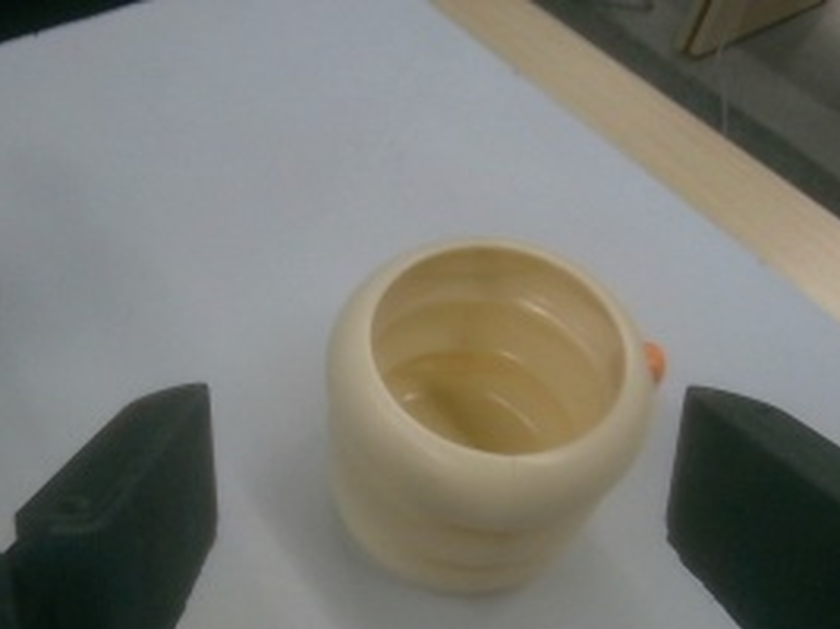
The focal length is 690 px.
Question: i need the depth for the cup
Answer: 27.2 centimeters

Question: Does the cup measure less than 4 centimeters from side to side?
Answer: no

